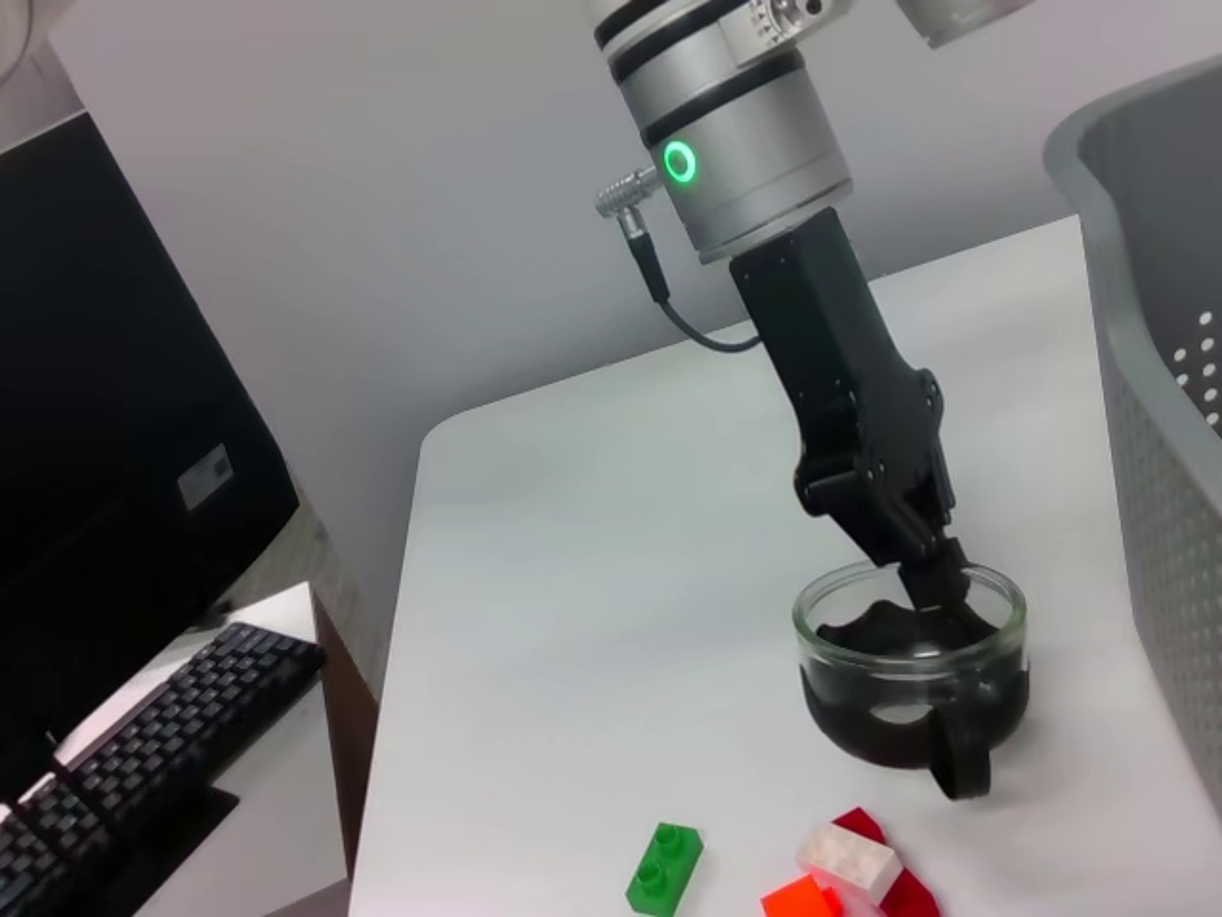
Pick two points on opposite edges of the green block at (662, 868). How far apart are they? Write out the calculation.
Physical span ≈ 1.8 cm
Edge pixels: (642, 859), (689, 881)
Span in the image = √((689 − 642)² + (881 − 859)²) = 52 px
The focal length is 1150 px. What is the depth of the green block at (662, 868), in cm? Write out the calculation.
Depth = focal length × physical span ÷ span in the image = 1150 × 1.8 ÷ 52 = 39.8 cm
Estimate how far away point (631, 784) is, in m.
0.456
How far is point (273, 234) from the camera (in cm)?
72.6
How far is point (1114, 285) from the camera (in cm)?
31.1
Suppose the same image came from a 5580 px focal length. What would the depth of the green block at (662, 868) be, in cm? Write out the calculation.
Depth = focal length × physical span ÷ span in the image = 5580 × 1.8 ÷ 52 = 193.2 cm
